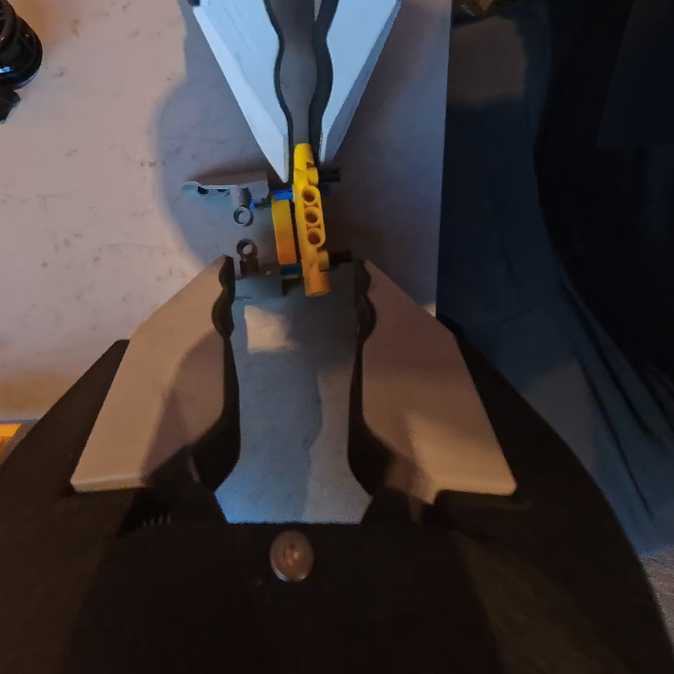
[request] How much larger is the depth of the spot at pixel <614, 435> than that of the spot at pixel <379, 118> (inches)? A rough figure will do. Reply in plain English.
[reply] 6 inches, approximately.
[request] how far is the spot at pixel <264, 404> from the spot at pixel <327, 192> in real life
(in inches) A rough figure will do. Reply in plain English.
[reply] Somewhere around 4 inches.
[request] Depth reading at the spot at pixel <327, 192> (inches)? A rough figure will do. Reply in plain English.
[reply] Roughly 6 inches.
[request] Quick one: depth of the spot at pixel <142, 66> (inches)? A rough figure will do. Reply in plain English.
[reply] That's 6 inches.
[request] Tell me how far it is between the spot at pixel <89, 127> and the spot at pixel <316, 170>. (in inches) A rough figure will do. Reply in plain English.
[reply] My estimate is 4 inches.
